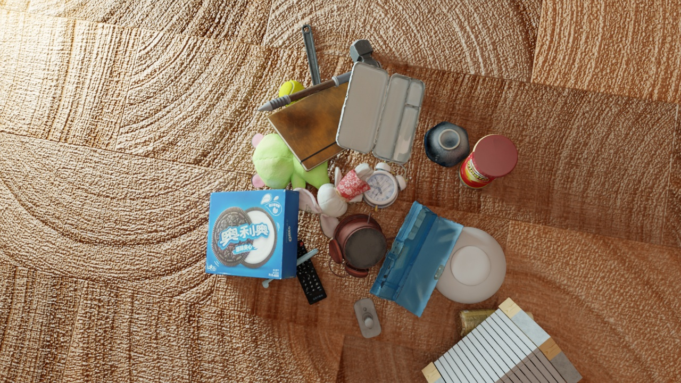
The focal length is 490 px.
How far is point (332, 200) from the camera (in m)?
1.074
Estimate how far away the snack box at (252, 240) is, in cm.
112.2
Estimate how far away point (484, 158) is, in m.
1.011
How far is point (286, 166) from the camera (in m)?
1.106
